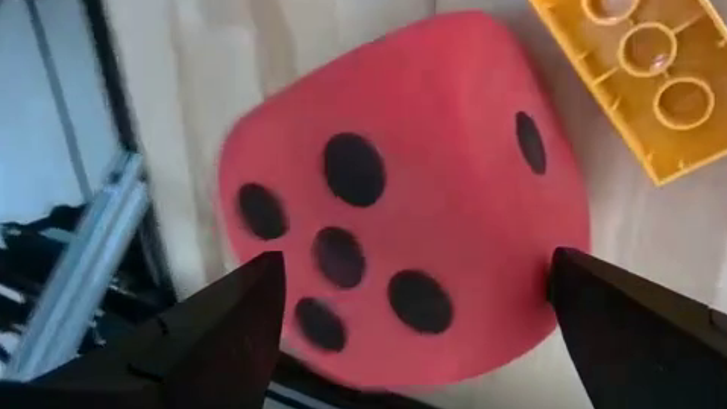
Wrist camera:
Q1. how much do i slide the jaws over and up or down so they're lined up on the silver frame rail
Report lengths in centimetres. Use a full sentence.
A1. For the TCP to aim directly at the silver frame rail, the required in-plane correction is 18 cm left and 9 cm down.

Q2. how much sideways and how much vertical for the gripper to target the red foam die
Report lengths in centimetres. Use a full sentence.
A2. Centering the claw on the red foam die means moving it 1 cm left and 1 cm up.

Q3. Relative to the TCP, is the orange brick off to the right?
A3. yes

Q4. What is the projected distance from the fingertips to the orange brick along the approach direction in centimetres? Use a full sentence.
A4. The fingertips would come level with the orange brick after a forward move of 3 cm.

